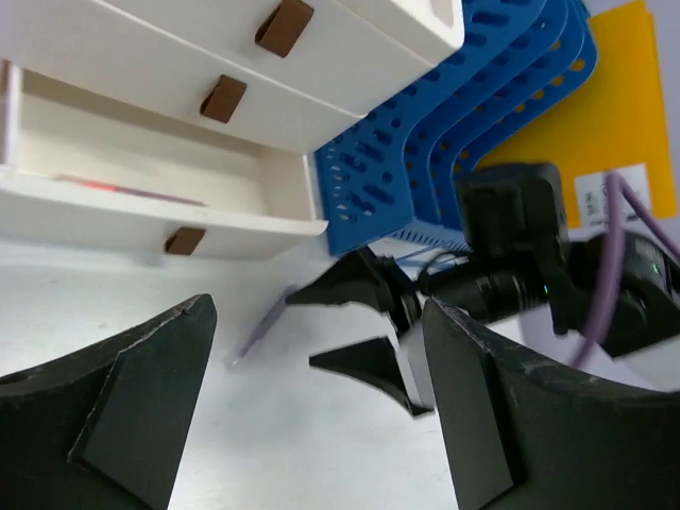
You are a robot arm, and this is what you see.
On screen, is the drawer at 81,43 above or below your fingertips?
above
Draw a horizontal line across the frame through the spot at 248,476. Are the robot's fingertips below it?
no
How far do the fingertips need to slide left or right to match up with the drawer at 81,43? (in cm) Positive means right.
-14.3
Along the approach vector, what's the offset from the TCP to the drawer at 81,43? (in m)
0.168
